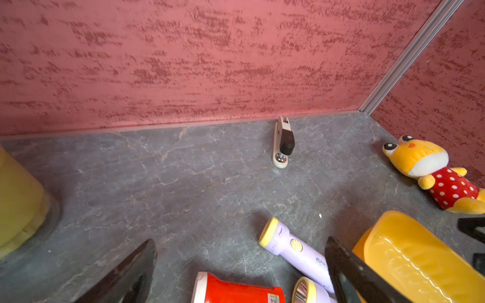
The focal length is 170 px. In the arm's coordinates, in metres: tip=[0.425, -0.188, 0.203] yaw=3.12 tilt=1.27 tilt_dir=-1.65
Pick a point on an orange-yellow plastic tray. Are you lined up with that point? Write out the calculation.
Orange-yellow plastic tray: at (398, 247)
Spot straight below the gripper: (217, 292)
Gap right in the image ≈ 0.332 m
Gap up in the image ≈ 0.074 m
Image right, in the arm's axes = (cos(yaw), sin(yaw)) = (cos(3.12), sin(3.12)) = (-1.000, 0.022)
Image up, in the arm's axes = (-sin(yaw), cos(yaw)) = (-0.022, -1.000)
Move = gap right × image right + gap up × image up = 0.332 × (-1.000, 0.022) + 0.074 × (-0.022, -1.000) = (-0.334, -0.067) m
New position = tip + move = (0.425, -0.188) + (-0.334, -0.067) = (0.091, -0.255) m
Length of the move = √((-0.334)² + (-0.067)²) = 0.341 m
Lined up (within 0.02 m)? 0.341 ≥ 0.02, so no
